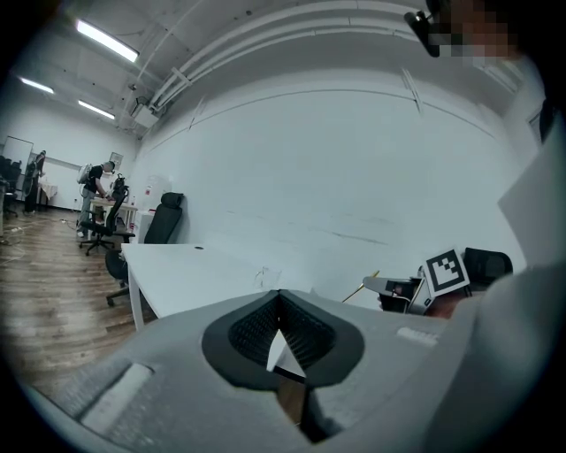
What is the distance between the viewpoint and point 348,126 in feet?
2.278

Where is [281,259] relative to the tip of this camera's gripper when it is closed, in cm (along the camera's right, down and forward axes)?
(-1.4, 15.2, 66.5)

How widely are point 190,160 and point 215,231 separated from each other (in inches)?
39.35

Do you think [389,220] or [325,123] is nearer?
[389,220]

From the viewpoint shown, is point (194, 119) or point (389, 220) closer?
point (389, 220)

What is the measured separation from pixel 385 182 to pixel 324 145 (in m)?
0.423

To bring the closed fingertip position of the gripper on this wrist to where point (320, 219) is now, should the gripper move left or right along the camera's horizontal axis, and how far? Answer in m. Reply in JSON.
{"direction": "right", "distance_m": 0.199}

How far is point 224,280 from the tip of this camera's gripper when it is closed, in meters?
0.530

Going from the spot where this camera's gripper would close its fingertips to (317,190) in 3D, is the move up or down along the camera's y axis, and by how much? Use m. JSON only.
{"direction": "up", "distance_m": 0.249}

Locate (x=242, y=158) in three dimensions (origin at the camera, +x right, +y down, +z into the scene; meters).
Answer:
(-0.315, -0.524, 0.970)

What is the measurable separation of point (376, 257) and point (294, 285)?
446 mm

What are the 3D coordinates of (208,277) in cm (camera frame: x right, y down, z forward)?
(-32.6, 23.0, 52.0)

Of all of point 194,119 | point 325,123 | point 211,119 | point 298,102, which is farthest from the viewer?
point 194,119

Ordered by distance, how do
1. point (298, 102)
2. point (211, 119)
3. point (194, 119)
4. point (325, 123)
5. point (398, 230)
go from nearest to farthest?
point (398, 230) < point (325, 123) < point (298, 102) < point (211, 119) < point (194, 119)

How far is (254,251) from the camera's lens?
849 millimetres

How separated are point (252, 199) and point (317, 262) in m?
0.579

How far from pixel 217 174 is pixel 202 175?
0.246 meters

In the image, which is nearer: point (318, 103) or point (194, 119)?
point (318, 103)

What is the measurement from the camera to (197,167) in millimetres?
1199

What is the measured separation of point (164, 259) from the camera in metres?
0.523

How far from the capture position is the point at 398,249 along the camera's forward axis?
55.2 cm

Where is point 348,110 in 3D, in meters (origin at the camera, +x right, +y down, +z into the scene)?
(0.451, -0.795, 0.699)

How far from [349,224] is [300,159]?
0.495 m

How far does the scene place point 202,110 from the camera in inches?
55.30

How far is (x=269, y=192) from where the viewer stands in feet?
2.787

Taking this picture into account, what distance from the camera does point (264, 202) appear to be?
0.853 metres

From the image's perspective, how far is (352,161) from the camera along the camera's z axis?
0.674 metres
